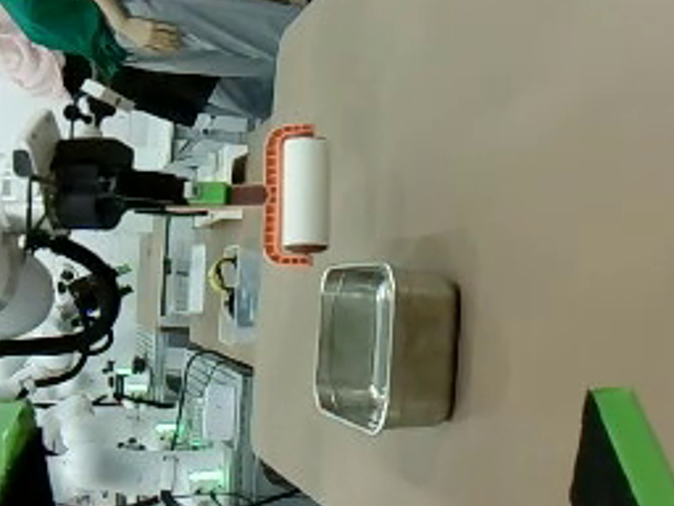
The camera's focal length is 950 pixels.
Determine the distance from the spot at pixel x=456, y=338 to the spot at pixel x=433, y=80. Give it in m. The distance is about 0.223 meters.
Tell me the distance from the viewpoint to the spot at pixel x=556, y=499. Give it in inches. The depth is 21.3 inches.
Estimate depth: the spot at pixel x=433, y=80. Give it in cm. Approximately 78.0 centimeters.
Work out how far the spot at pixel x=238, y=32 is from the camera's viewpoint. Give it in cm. The spot at pixel x=238, y=32 sits about 282.0 centimeters away.
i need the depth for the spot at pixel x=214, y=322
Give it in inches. Approximately 106.9 inches.
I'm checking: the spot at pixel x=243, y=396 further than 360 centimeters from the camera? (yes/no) no
